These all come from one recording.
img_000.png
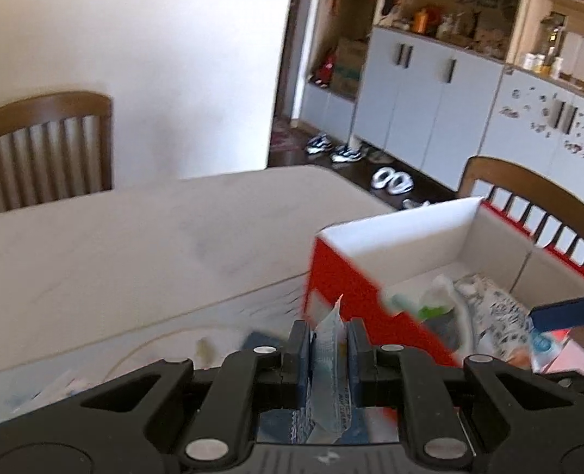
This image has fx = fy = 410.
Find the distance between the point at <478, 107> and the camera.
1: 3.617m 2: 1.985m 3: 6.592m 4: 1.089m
2
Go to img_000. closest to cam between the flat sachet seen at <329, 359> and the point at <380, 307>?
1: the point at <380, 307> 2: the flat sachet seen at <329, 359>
2
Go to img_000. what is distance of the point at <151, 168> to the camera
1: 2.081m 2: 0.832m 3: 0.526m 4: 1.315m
4
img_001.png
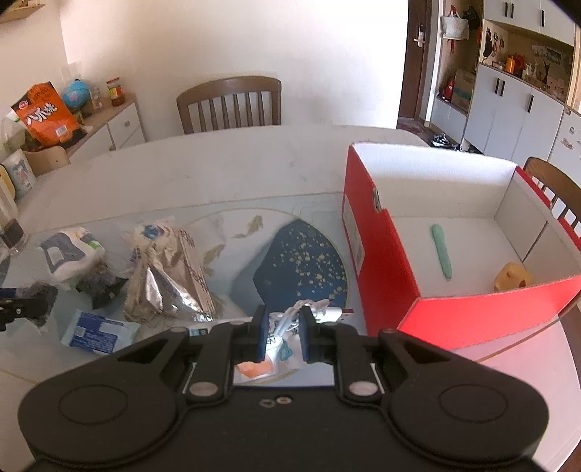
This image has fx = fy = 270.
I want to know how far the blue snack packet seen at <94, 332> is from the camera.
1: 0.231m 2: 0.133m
1
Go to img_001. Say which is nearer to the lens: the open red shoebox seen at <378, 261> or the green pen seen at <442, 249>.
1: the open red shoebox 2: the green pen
1
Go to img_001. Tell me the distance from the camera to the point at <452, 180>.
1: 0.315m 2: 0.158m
1
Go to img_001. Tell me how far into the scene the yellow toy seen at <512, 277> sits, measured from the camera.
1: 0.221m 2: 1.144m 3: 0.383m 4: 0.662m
1
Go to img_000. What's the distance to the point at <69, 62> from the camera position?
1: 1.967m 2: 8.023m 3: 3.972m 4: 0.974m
4
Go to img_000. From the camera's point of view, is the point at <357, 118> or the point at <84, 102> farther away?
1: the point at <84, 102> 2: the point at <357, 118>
2
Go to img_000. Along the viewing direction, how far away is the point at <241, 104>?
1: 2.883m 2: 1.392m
2
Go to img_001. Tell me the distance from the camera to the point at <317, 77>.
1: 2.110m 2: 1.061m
2
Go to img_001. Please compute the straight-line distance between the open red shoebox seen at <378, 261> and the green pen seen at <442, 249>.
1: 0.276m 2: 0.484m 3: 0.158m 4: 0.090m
3
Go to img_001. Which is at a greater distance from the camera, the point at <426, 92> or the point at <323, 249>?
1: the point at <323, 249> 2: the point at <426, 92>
2
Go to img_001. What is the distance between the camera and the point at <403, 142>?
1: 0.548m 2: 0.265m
1
